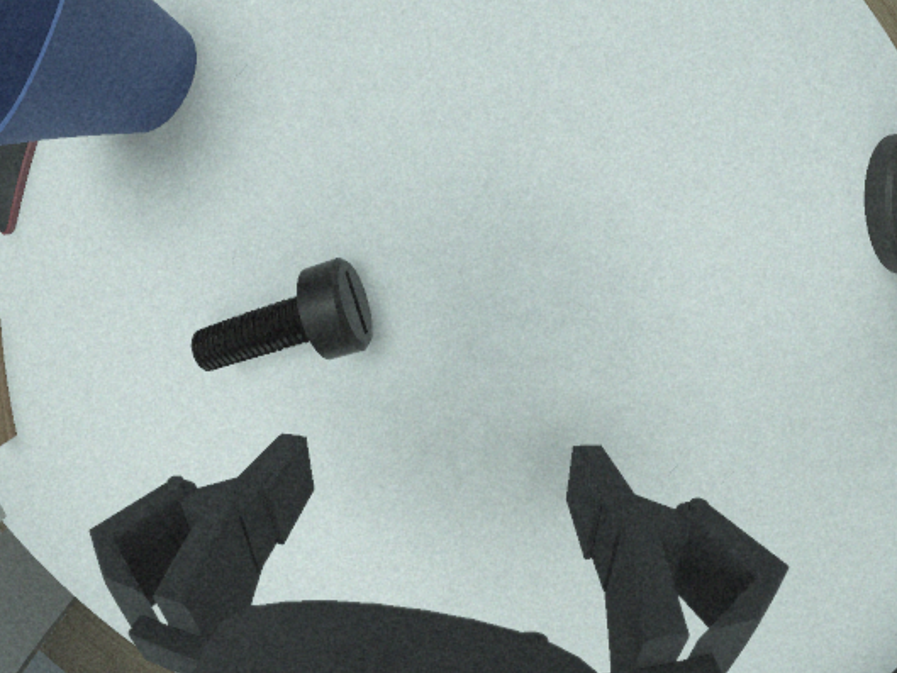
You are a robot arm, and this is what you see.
Report the distance the bolt lies ahead of the fingertips along the gripper's heading.
A: 8.3 cm
B: 2.9 cm
C: 4.9 cm
D: 1.7 cm
Answer:
C
Report the distance the point at column 557, row 328 lies ahead of the fingertips along the gripper's heading.
A: 4.9 cm
B: 7.8 cm
C: 12.4 cm
Answer:
B
Report the distance the point at column 151, row 455 lies ahead of the fingertips along the gripper's heading.
A: 7.6 cm
B: 5.2 cm
Answer:
A
Report the distance the point at column 550, row 185 lies ahead of the fingertips along the gripper's heading.
A: 7.6 cm
B: 18.5 cm
C: 11.9 cm
Answer:
A
Does the cup lie closer than 32 cm to the tips of the claw?
A: Yes
B: No
Answer:
A
Find how much the bolt is above or below the end effector axis, per the wrist camera.
A: up 3.2 cm
B: down 3.2 cm
Answer:
A
Lining up with the point at column 151, row 455 — what's the left/right and up/down move for the gripper?
A: right 18.6 cm / up 5.4 cm
B: left 18.6 cm / down 5.4 cm
C: right 18.6 cm / down 5.4 cm
D: left 18.6 cm / up 5.4 cm
Answer:
B
